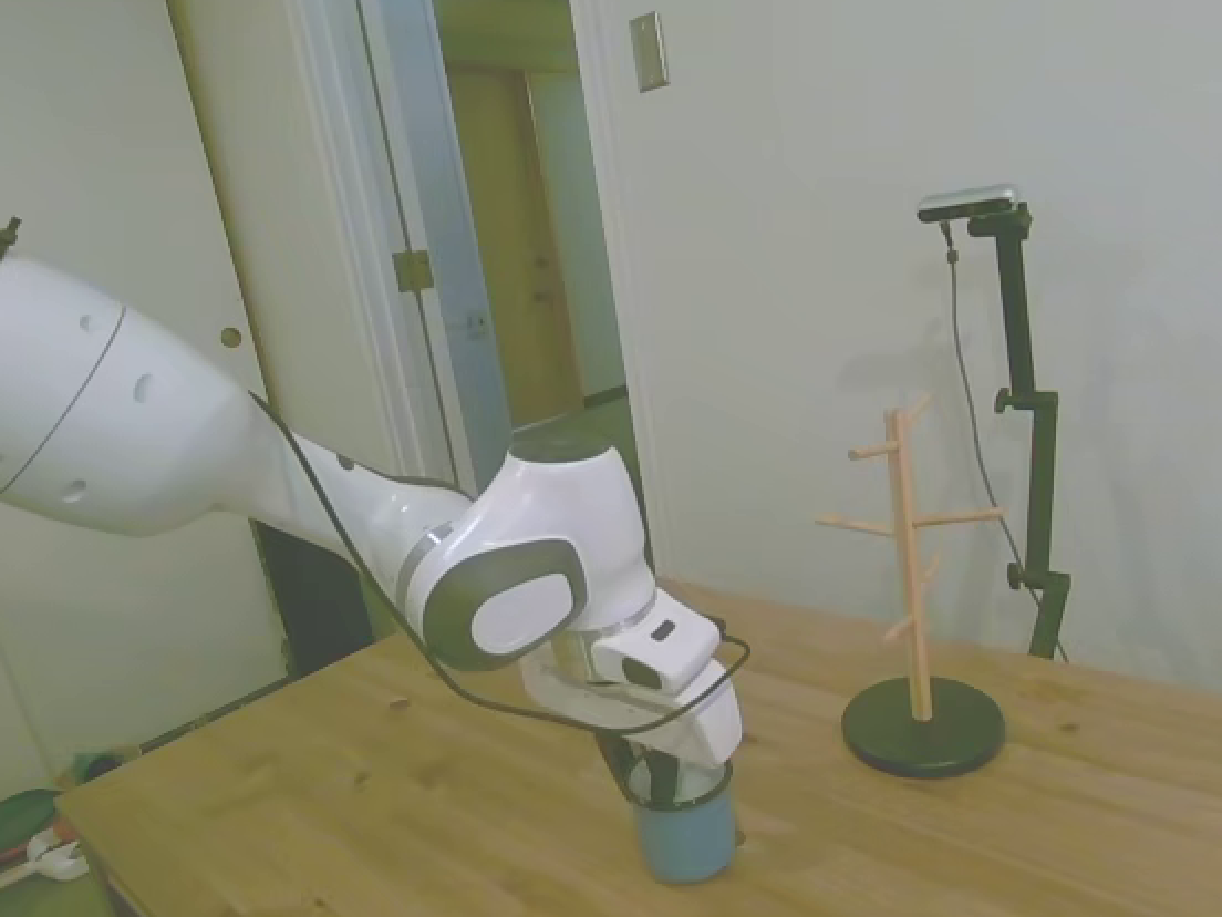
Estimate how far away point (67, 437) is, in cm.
38.5
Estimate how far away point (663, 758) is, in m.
0.696
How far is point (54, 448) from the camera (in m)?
0.384
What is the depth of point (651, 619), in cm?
63.5
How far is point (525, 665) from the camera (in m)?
0.722
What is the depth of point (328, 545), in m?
0.601
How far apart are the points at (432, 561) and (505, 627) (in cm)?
6.2
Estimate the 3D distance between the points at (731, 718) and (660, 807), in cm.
13.7
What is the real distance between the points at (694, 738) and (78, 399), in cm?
43.7
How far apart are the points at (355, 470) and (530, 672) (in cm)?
23.2
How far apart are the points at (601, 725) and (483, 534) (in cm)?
24.0
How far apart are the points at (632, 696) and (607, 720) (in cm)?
4.5
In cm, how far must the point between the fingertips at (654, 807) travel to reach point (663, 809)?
2.4
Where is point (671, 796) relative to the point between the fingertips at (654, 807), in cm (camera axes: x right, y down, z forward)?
1.5, -1.5, -1.3
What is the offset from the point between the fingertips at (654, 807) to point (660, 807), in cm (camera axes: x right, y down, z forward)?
0.7, -1.1, -2.6
